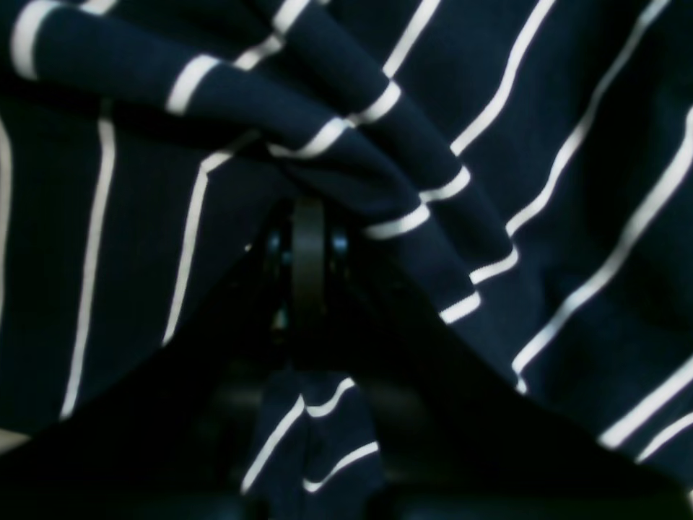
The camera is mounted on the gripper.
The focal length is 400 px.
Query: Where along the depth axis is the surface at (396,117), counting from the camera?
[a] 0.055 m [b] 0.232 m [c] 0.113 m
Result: c
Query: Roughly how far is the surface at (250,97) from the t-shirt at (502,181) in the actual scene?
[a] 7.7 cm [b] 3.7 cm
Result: a
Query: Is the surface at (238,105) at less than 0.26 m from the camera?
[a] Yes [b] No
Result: a
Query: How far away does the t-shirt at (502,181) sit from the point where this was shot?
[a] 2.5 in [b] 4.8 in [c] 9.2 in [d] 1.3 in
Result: b
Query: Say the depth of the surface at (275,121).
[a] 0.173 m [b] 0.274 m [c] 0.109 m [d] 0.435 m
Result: c
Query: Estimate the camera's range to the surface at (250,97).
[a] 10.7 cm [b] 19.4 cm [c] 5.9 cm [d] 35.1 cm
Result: a
